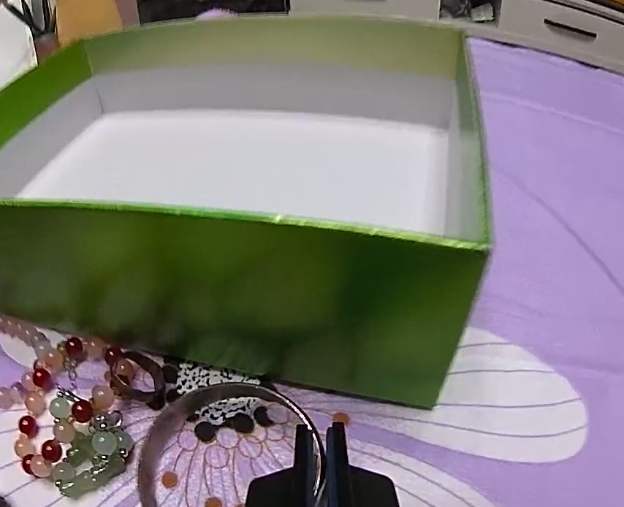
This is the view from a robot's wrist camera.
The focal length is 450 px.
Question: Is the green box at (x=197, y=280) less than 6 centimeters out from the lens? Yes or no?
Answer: No

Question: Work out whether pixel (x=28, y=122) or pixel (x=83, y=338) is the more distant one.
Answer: Pixel (x=28, y=122)

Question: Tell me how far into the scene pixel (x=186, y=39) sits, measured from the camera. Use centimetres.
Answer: 28.0 centimeters

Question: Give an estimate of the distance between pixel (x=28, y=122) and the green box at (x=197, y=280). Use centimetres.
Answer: 23.6 centimeters

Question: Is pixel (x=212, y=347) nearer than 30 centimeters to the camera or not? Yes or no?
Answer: Yes

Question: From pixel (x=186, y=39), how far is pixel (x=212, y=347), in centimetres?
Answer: 23.1 centimeters

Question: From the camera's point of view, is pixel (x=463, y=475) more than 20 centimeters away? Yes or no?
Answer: No

